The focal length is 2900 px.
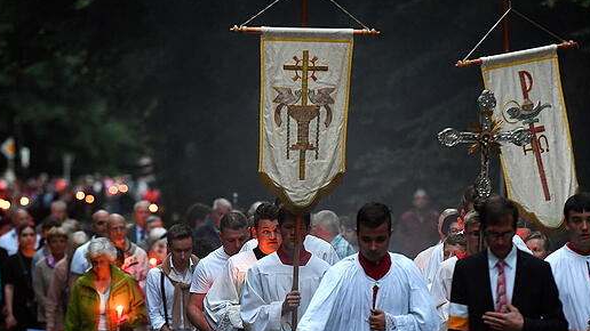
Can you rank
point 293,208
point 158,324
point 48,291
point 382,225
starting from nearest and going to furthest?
1. point 382,225
2. point 293,208
3. point 158,324
4. point 48,291

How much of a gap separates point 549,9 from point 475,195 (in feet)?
59.8

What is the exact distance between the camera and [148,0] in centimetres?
5245

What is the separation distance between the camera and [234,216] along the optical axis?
70.3 feet

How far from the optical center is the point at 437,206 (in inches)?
1600

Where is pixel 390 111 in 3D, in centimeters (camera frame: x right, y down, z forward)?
(146, -83, 4437)

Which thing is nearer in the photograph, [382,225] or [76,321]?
[382,225]

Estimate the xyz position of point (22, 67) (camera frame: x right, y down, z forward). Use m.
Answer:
(-5.57, -2.00, 59.08)

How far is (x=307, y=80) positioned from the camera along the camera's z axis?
19.0 metres

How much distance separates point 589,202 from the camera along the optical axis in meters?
16.7

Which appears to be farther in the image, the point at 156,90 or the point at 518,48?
the point at 156,90

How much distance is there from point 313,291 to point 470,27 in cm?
2491

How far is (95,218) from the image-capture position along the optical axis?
2954 centimetres

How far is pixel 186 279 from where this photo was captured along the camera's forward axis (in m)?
22.5

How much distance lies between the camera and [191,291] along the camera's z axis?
67.2 feet

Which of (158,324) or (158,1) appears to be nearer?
(158,324)

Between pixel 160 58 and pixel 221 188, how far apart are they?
2.78 meters

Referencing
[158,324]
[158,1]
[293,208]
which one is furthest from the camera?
[158,1]

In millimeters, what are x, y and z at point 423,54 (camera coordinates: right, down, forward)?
(1926, -1669, 43405)

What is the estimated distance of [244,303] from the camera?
1759cm

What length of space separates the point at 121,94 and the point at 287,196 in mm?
40654

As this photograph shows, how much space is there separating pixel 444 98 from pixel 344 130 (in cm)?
2445

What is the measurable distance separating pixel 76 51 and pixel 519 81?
111ft
